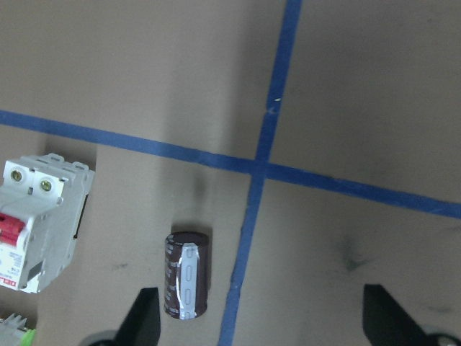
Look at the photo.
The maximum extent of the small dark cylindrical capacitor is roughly 5.7 centimetres.
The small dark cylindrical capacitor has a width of 2.8 centimetres.
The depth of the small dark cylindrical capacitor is 21.4 centimetres.
